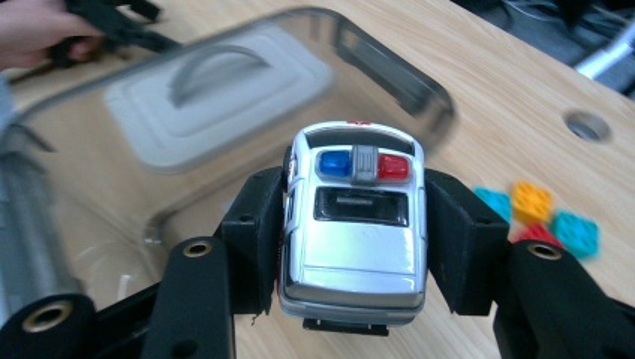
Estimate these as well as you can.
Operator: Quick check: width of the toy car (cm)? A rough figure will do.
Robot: 4
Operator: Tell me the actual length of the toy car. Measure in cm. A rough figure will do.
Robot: 6
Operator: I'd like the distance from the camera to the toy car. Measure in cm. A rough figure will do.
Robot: 8
